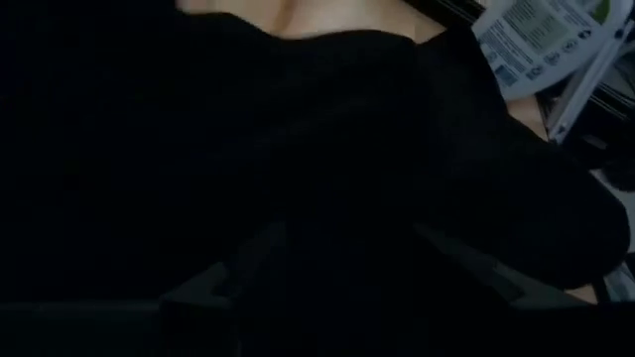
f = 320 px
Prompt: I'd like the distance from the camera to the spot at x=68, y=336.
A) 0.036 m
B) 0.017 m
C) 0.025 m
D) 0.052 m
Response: A

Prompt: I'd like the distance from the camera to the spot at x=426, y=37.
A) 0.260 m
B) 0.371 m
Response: B

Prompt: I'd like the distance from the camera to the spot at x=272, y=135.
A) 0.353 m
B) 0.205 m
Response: B

